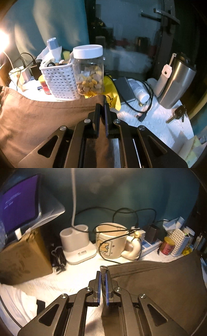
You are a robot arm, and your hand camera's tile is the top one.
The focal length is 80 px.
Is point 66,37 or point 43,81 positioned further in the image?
point 43,81

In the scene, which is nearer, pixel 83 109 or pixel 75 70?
pixel 83 109

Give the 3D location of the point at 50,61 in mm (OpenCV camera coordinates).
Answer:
(-136, -61, 170)

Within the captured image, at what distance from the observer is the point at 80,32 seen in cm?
16.3

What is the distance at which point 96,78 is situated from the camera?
6.89 inches

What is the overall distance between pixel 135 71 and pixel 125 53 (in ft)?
0.339

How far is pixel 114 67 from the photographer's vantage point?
1.209 ft

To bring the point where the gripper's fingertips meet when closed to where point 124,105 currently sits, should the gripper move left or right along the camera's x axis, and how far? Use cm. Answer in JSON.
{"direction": "right", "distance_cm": 5.9}

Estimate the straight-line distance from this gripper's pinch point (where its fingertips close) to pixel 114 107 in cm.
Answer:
7.1

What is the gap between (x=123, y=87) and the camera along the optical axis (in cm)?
23.8

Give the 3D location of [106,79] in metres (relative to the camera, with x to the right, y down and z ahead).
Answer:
(0.011, -0.016, 0.239)

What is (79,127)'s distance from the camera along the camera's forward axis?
0.063 metres

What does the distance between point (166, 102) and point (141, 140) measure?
0.696 ft

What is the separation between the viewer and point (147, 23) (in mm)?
208

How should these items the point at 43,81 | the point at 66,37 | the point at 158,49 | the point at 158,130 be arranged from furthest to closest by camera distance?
the point at 158,49, the point at 43,81, the point at 66,37, the point at 158,130

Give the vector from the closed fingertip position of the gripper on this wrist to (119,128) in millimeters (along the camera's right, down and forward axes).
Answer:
(15, 3, -66)

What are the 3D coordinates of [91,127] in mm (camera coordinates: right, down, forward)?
(-11, 41, 69)

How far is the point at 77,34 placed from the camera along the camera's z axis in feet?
0.545

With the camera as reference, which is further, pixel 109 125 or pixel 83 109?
pixel 83 109

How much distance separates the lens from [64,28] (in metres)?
0.152

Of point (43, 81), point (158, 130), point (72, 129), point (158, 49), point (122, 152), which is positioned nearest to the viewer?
point (122, 152)

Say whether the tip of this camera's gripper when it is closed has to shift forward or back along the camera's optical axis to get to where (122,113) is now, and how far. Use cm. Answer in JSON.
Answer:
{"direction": "forward", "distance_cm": 6.2}

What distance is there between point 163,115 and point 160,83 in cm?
9.7

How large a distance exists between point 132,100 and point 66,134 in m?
0.183

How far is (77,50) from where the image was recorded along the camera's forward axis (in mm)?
142

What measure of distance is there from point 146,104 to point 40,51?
399 mm

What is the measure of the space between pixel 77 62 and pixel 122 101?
0.146 m
